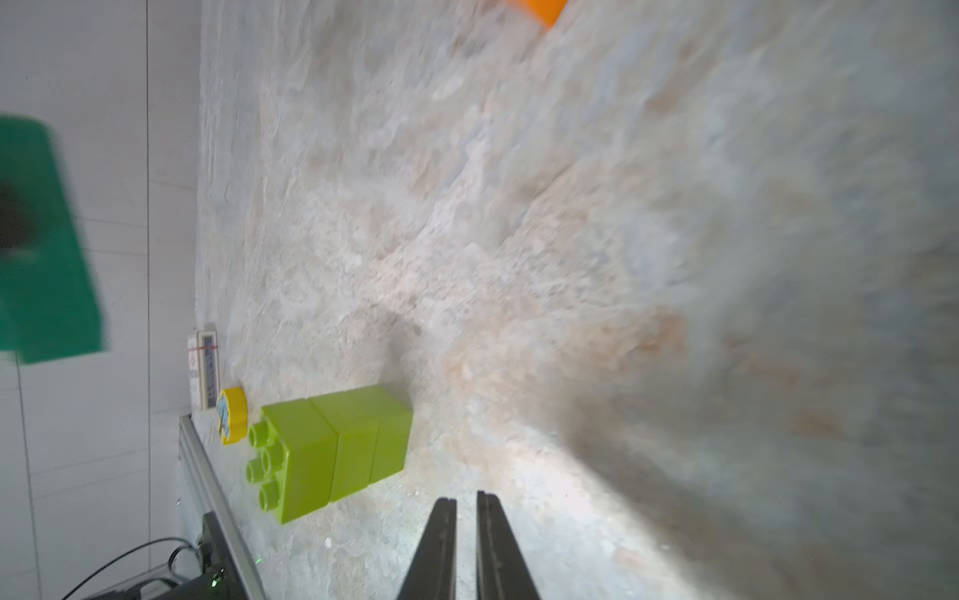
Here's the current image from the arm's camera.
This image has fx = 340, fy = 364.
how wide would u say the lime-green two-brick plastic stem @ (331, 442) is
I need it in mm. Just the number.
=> 43
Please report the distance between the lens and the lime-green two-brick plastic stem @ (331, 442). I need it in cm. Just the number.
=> 13.5
